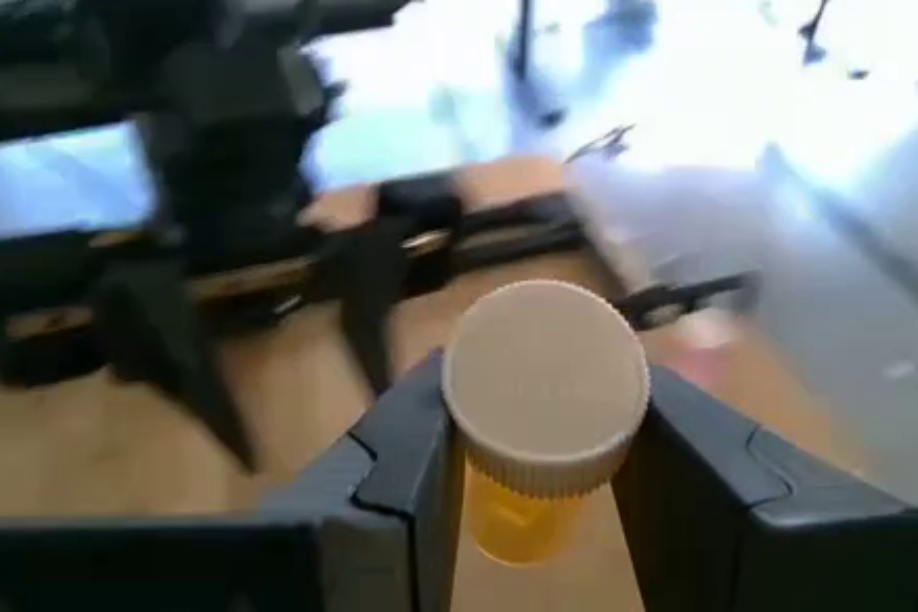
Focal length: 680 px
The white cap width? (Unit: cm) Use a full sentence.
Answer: The span of the white cap from edge to edge is 2.5 cm.
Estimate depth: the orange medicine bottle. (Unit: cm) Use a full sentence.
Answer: Along the camera's viewing axis, the orange medicine bottle is 8.4 cm out.
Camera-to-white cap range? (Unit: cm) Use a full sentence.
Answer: The z-distance from the camera to the white cap is 8.3 cm.
